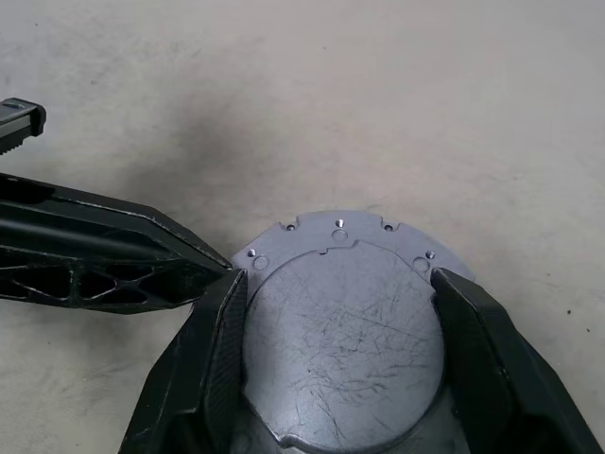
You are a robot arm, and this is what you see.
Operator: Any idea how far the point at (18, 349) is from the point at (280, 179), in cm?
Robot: ~11.2 cm
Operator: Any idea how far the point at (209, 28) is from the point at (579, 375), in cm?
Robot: ~26.1 cm
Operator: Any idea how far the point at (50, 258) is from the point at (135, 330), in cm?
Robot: ~4.8 cm
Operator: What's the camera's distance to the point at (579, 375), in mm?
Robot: ~112 mm
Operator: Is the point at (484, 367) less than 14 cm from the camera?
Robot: yes
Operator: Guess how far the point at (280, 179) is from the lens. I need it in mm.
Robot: ~162 mm
